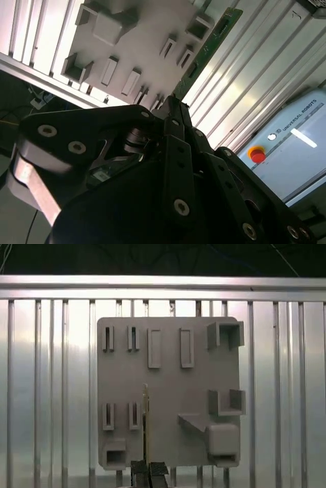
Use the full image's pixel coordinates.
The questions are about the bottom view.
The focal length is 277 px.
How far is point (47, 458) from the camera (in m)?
0.401
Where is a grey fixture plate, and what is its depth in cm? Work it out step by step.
Location: (166, 343)
Edges: (170, 316), (172, 468)
Apparent size = sqrt((172 - 170)**2 + (468 - 316)**2) = 152 px
Physical size ~ 22.0 cm
Distance from the camera = focal length * physical size / apparent size = 277 * 22.0 / 152 = 40.1 cm
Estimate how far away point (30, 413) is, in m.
0.402
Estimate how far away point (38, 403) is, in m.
0.402
